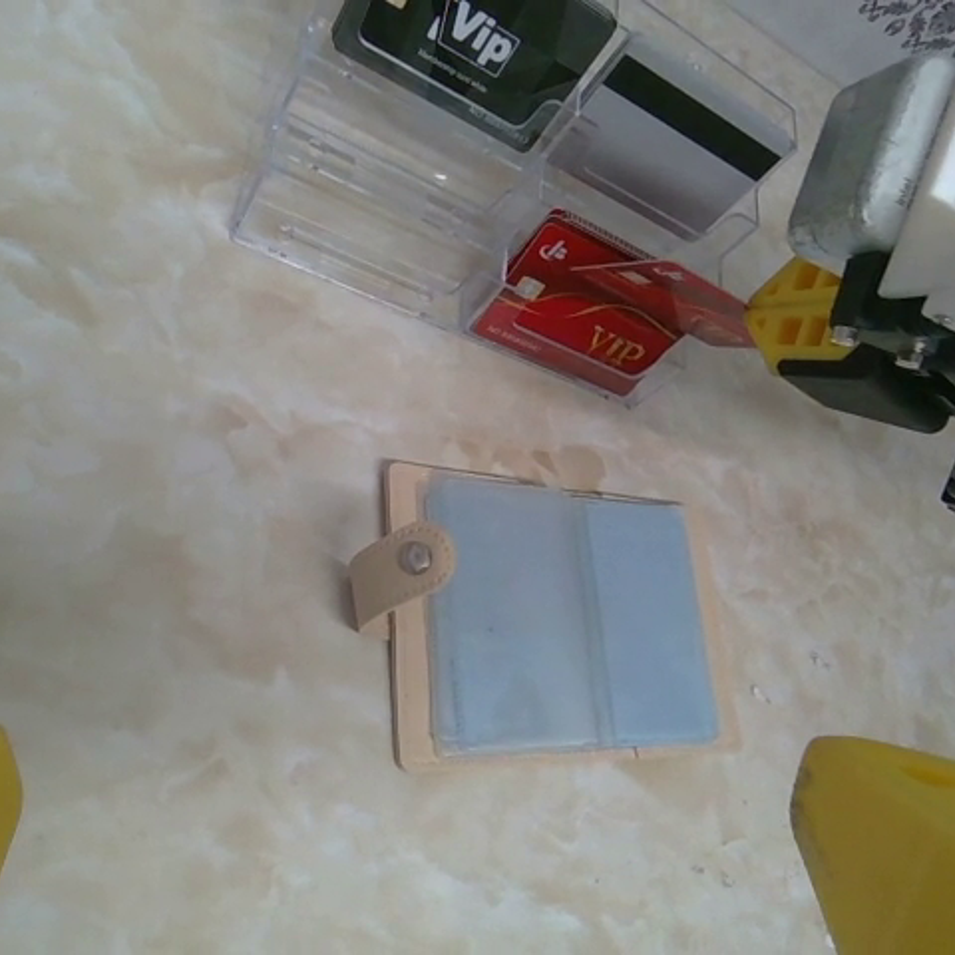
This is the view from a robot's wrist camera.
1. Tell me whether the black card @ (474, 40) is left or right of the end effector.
right
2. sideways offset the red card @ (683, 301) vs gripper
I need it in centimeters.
right: 11
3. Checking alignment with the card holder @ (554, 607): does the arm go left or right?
right
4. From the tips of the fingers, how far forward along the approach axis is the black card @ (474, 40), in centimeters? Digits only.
24
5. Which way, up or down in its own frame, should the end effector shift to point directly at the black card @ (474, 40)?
up
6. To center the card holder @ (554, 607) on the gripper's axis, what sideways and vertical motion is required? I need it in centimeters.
right: 5, down: 9
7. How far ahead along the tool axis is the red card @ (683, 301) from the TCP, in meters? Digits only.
0.25
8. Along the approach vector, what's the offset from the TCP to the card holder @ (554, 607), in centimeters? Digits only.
17
